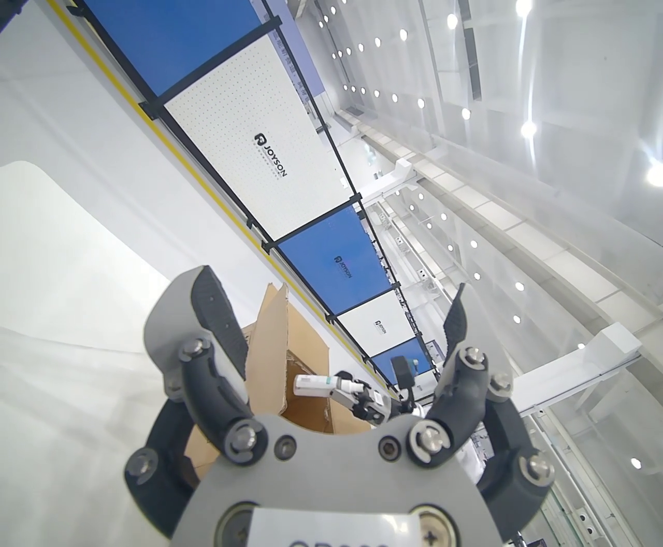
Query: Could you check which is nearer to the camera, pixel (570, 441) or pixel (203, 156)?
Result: pixel (203, 156)
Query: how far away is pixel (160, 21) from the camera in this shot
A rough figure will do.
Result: 1.5 metres
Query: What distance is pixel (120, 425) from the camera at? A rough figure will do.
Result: 0.3 metres
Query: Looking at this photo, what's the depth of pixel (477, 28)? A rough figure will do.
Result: 5.6 metres
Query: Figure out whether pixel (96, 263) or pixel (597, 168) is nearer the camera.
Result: pixel (96, 263)
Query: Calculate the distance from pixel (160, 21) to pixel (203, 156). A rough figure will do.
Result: 0.9 metres
